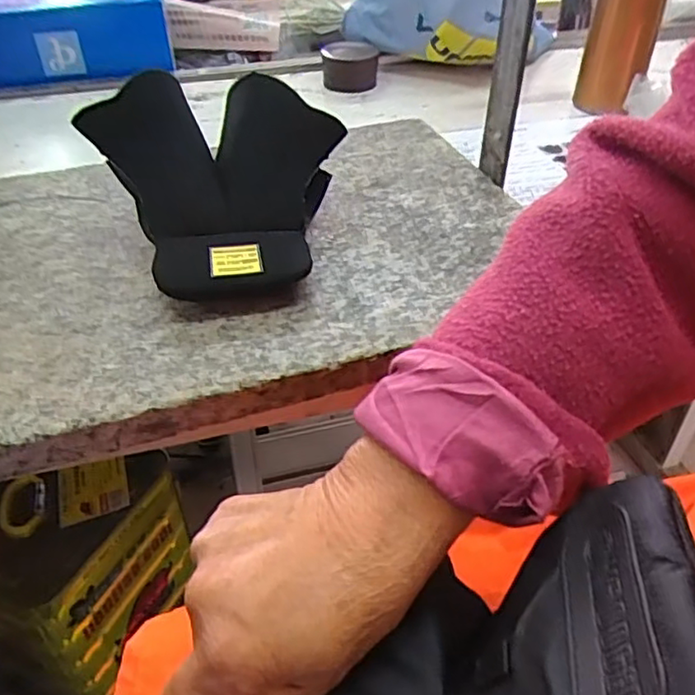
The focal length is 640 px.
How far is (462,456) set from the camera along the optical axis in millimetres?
232

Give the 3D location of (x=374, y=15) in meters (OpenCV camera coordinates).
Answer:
(0.032, -0.398, 0.769)

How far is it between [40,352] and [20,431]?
5.9cm

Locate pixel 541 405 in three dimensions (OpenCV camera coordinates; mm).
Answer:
(71, 21, 234)

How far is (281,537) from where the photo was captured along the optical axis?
9.43 inches

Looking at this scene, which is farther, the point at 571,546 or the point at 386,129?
the point at 386,129

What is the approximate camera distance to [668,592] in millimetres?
169

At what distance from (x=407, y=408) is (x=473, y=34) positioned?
602 millimetres

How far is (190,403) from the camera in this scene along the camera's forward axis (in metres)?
0.33

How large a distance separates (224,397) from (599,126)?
219mm

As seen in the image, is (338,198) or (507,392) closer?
(507,392)

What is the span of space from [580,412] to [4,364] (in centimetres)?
29.5

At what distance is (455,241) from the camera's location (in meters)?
0.44

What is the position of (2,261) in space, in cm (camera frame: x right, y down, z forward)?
(-22.9, -5.7, 42.7)

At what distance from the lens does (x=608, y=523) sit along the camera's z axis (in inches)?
8.07

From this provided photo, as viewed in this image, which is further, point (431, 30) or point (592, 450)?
point (431, 30)

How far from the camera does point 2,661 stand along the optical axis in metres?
0.83

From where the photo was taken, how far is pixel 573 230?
0.26 metres

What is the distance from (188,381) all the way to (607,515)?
0.706 feet

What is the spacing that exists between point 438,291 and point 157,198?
189 millimetres

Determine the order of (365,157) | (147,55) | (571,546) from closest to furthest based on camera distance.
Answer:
1. (571,546)
2. (365,157)
3. (147,55)

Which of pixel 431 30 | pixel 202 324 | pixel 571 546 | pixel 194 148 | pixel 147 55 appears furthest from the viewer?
pixel 147 55

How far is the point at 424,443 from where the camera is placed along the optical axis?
0.773 feet
